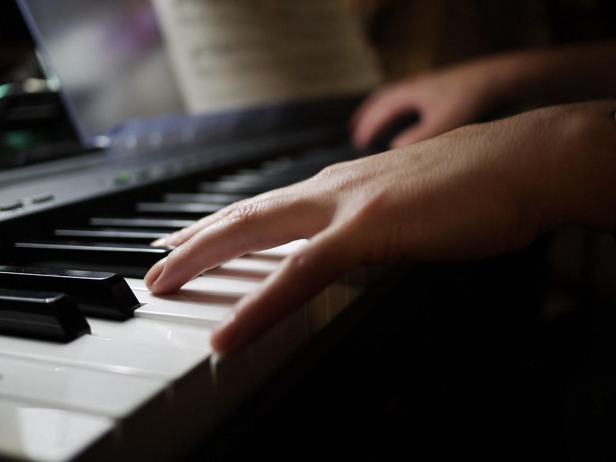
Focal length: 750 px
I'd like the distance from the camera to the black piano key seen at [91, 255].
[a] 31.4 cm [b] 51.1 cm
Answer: a
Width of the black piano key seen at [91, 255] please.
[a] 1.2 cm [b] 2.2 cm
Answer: a
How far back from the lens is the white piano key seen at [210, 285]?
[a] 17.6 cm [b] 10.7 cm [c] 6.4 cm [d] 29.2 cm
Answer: d
